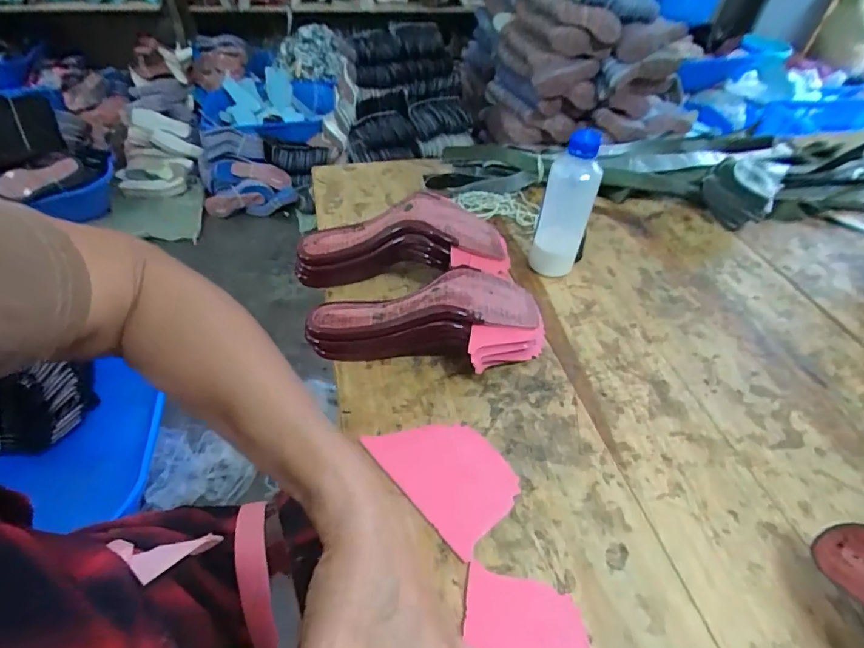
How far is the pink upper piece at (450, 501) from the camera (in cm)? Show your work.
Edge pixels: (363, 436), (470, 561)
Physical size ≈ 14.5 cm
Size in the image = √((470 - 363)² + (561 - 436)²) = 165 px
Focal length ≈ 460 px
Distance = focal length × physical size / size in the image = 460 × 14.5 / 165 = 40.4 cm
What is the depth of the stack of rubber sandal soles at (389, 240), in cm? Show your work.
Edge pixels: (295, 267), (504, 240)
Physical size ≈ 25.7 cm
Size in the image = √((504 - 295)² + (267 - 240)²) = 211 px
Distance = focal length × physical size / size in the image = 460 × 25.7 / 211 = 56.0 cm
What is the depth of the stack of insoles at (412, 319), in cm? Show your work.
Edge pixels: (308, 315), (543, 335)
Physical size ≈ 24.5 cm
Size in the image = √((543 - 308)² + (335 - 315)²) = 236 px
Distance = focal length × physical size / size in the image = 460 × 24.5 / 236 = 47.8 cm
